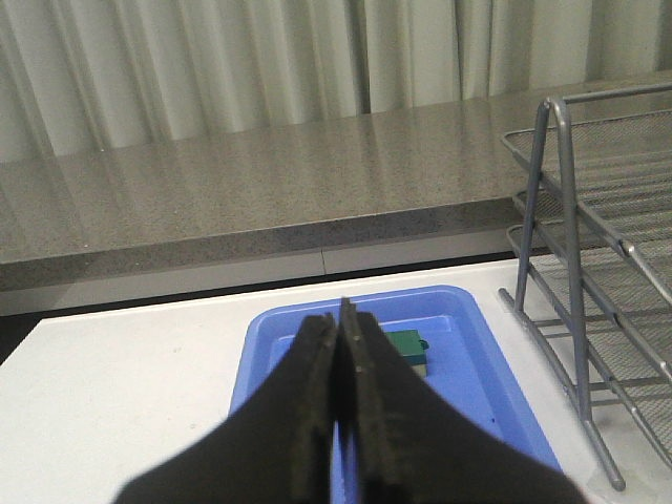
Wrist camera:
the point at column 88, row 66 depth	119.6cm
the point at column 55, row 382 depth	60.9cm
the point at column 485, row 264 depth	72.0cm
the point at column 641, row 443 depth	42.5cm
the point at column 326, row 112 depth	130.9cm
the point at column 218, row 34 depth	116.5cm
